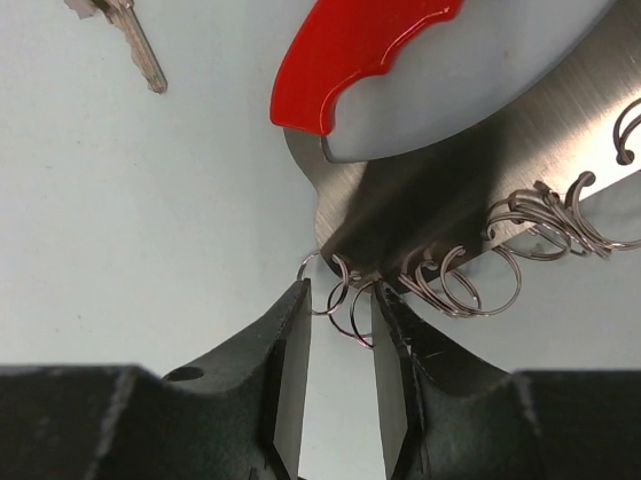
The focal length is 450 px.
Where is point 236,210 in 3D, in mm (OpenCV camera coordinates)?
(-30, -11, 167)

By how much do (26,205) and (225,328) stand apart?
11.0cm

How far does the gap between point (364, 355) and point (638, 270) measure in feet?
0.311

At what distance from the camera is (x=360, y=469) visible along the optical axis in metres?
0.194

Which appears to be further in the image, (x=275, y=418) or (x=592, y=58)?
(x=592, y=58)

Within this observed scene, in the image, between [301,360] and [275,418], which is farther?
[301,360]

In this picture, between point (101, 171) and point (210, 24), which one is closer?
point (210, 24)

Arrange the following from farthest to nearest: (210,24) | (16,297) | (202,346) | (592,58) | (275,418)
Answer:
(16,297) → (202,346) → (210,24) → (592,58) → (275,418)

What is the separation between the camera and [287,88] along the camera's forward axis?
5.26 inches

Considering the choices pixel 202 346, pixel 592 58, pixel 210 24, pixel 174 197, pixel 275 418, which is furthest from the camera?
pixel 202 346

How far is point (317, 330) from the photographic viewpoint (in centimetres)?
17.4

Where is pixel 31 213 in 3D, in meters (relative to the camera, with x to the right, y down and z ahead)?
(-0.133, -0.012, 0.213)

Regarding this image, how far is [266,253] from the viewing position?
0.554ft

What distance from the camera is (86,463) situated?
0.031 m

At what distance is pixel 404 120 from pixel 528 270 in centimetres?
5.9

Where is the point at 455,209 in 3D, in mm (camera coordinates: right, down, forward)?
(40, -9, 129)

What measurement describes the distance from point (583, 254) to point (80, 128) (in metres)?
0.186

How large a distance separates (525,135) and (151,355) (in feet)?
0.621

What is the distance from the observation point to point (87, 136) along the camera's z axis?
181 mm

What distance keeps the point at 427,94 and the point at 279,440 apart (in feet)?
0.319

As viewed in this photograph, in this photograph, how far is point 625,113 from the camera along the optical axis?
0.346ft

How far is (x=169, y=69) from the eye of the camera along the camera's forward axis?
15.5cm

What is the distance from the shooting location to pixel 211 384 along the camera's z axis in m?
0.069
